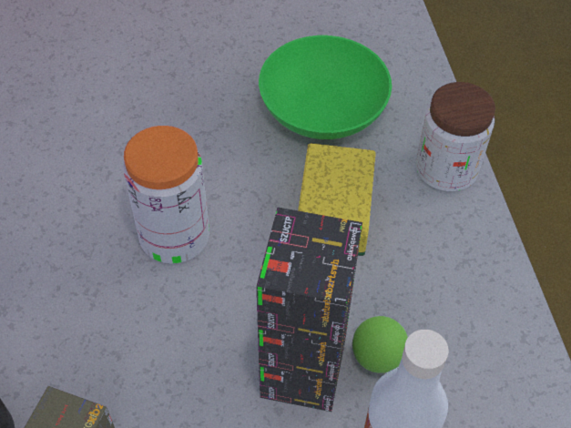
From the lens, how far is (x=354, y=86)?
1045 mm

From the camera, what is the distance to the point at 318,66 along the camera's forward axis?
1055mm

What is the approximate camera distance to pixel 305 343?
713 millimetres

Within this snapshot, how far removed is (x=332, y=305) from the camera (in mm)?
653

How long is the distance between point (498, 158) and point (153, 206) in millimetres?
1505

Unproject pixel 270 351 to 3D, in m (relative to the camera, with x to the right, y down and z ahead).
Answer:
(-0.013, 0.116, 0.738)

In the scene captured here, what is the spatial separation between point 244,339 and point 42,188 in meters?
0.292

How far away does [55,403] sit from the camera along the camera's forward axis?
747 millimetres

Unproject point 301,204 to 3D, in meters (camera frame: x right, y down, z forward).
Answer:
(0.017, -0.010, 0.906)

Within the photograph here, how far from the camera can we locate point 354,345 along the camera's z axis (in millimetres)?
818

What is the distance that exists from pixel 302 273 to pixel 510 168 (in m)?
1.597

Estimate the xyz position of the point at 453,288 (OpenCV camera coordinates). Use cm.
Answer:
(17.3, 7.6, 89.5)

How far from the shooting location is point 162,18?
1121 mm

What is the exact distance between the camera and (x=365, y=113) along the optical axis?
1018 millimetres

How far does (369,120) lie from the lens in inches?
37.98
